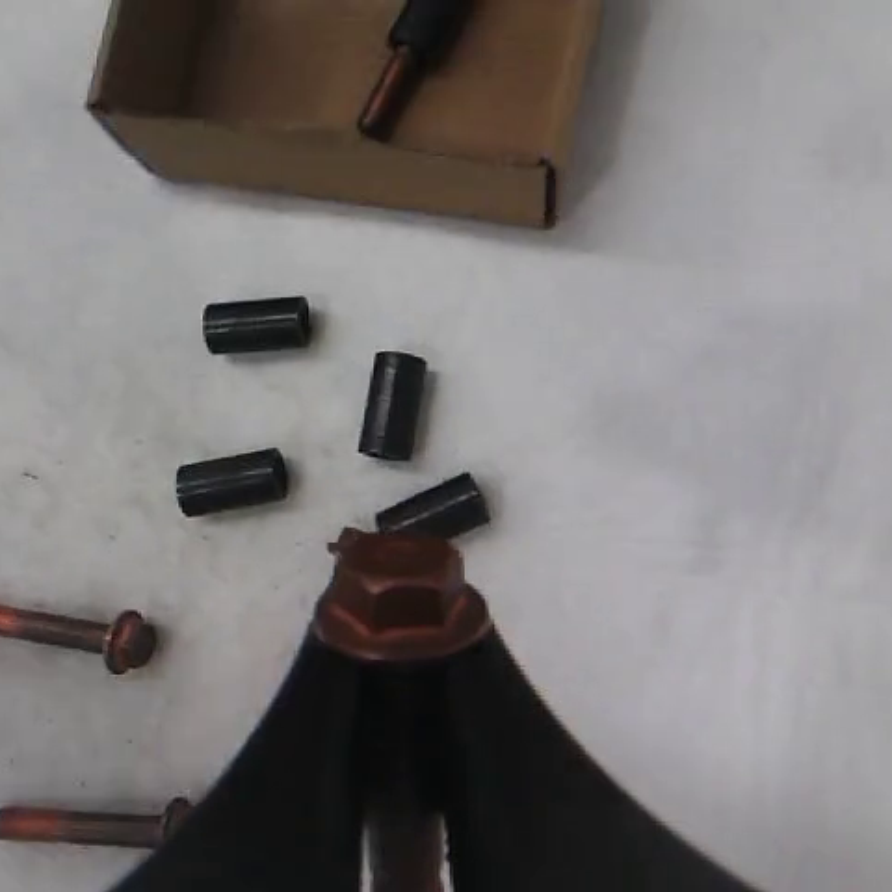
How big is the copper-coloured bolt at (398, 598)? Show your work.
Real size ~ 2.0 cm
Edge pixels: (326, 592), (485, 606)
Apparent size = sqrt((485 - 326)**2 + (606 - 592)**2) = 160 px
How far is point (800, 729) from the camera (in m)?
0.271
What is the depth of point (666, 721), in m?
0.277
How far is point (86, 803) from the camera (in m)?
0.301
